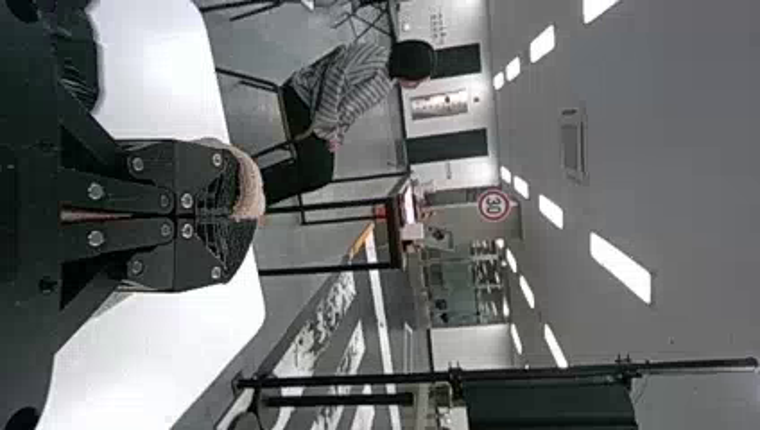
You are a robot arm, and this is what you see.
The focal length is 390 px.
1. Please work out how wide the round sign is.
about 46 cm
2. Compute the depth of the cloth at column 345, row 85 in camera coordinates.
about 191 cm
